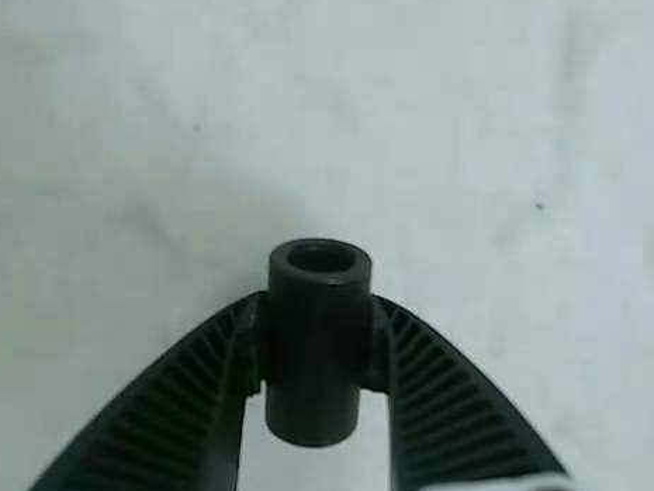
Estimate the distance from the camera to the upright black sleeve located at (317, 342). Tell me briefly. 119 mm or so.
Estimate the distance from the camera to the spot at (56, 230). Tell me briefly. The camera is 137 mm from the spot at (56, 230).
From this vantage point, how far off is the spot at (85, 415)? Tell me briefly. The depth is 146 mm.
